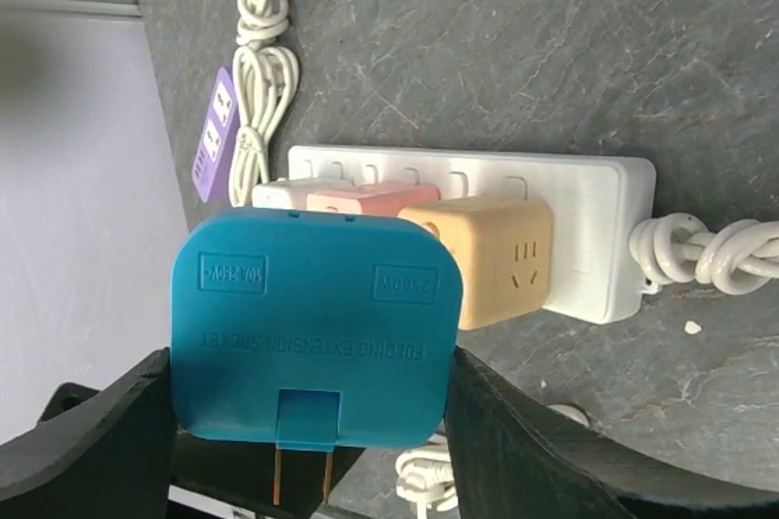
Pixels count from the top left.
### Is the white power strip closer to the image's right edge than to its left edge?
yes

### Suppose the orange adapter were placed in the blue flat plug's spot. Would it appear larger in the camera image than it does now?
yes

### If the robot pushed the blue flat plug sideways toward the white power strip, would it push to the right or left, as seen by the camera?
right

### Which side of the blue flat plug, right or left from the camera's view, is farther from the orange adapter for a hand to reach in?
left

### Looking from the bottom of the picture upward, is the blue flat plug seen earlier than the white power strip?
yes

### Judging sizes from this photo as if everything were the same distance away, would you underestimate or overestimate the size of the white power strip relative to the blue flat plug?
underestimate

